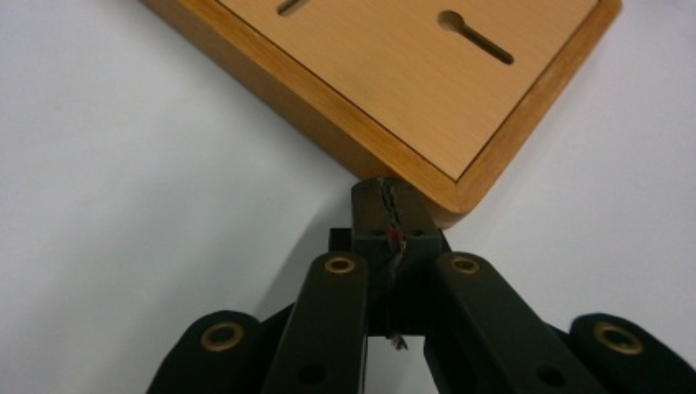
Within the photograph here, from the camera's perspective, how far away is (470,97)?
104mm

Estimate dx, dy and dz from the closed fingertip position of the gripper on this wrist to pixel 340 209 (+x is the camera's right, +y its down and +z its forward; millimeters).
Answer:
(-12, -4, 4)

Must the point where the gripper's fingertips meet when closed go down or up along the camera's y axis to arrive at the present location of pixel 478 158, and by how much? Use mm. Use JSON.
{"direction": "up", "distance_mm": 18}

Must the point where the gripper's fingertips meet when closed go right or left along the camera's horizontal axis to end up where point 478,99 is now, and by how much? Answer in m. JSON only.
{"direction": "right", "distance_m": 0.029}

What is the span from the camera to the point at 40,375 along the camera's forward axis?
3.64 inches

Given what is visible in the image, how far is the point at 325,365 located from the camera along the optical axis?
46 mm

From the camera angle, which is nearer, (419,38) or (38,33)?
(419,38)

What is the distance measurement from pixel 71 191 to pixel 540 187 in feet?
0.51

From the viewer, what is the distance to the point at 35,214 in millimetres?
107

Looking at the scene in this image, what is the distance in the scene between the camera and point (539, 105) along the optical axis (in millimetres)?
118

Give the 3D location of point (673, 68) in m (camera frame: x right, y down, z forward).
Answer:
(0.143, -0.057, 0.156)

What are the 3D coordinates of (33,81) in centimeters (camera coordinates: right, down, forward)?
(-11.0, -4.1, 12.4)

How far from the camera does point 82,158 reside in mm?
115

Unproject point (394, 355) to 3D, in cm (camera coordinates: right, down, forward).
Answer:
(1.3, 4.4, 9.9)

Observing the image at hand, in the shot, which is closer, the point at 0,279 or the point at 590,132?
the point at 0,279

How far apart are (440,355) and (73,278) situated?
0.337ft

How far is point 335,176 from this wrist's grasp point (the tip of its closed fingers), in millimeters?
21

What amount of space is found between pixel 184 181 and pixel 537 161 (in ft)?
0.41

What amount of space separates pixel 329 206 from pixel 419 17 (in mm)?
68

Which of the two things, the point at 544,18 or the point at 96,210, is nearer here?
the point at 96,210

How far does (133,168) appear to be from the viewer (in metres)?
0.12

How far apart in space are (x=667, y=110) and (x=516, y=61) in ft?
0.26

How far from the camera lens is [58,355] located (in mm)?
94

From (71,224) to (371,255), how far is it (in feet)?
0.31

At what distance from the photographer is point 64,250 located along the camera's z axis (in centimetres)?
10.4
